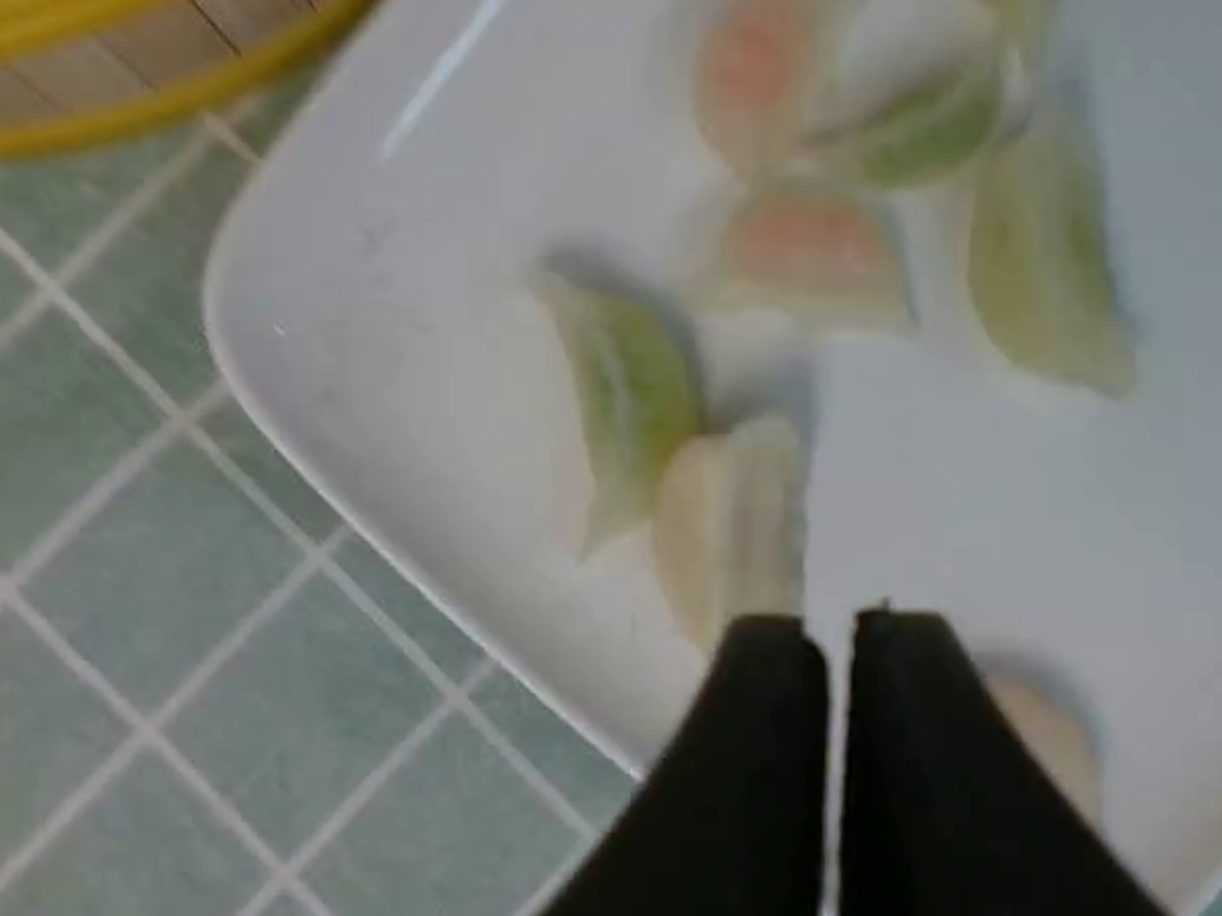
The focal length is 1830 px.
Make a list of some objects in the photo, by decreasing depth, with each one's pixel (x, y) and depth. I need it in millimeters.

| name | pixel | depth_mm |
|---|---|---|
| green dumpling | [933, 128] | 383 |
| white dumpling | [728, 527] | 374 |
| green dumpling | [1040, 284] | 371 |
| green dumpling | [635, 388] | 369 |

